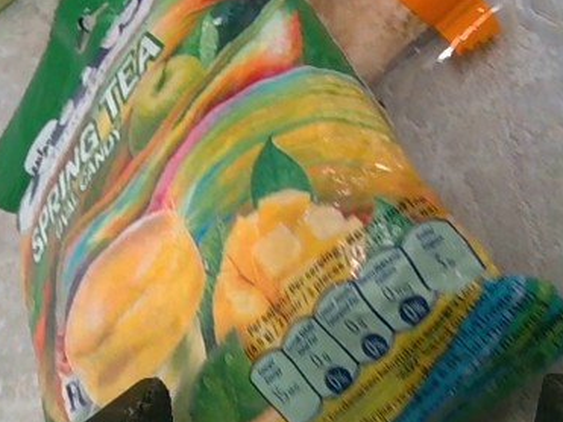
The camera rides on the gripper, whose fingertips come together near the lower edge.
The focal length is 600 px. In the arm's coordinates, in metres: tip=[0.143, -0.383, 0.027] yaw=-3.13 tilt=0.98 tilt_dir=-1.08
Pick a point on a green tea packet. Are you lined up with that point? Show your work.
Green tea packet: at (272, 280)
Where the gripper would land, going straight down: (354, 411)
Offset right in the image ≈ -0.005 m
Offset up in the image ≈ 0.020 m
Image right, in the arm's axes = (cos(yaw), sin(yaw)) = (cos(-3.13), sin(-3.13)) = (-1.000, -0.012)
Image up, in the arm's axes = (-sin(yaw), cos(yaw)) = (0.012, -1.000)
Move = offset right × image right + offset up × image up = -0.005 × (-1.000, -0.012) + 0.020 × (0.012, -1.000) = (0.005, -0.020) m
New position = tip + move = (0.143, -0.383) + (0.005, -0.020) = (0.148, -0.403) m
Length of the move = √(0.005² + (-0.020)²) = 0.021 m
Lined up (within 0.02 m)? 0.021 ≥ 0.02, so no
